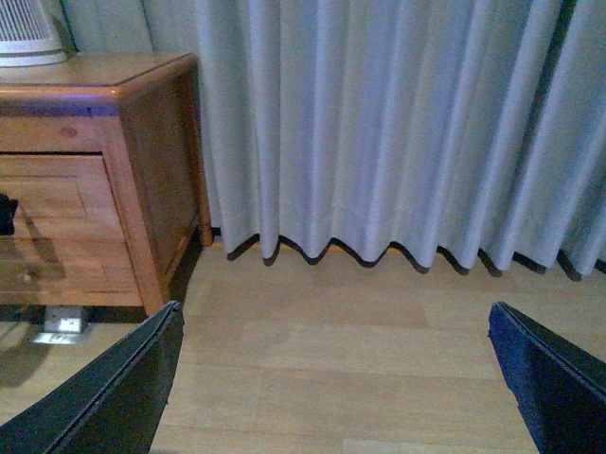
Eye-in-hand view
- the spot at column 561, row 182 vs the spot at column 27, row 281 closest: the spot at column 27, row 281
- estimated 3D distance, the spot at column 347, row 144 to the spot at column 561, row 182: 503 mm
- farthest of the spot at column 42, row 335 and the spot at column 97, row 434: the spot at column 42, row 335
- the spot at column 283, row 298 depth: 894 mm
- deeper of the spot at column 347, row 144 and the spot at column 194, row 265: the spot at column 194, row 265
- the spot at column 42, row 335 to the spot at column 283, row 298 straight line: 516 mm
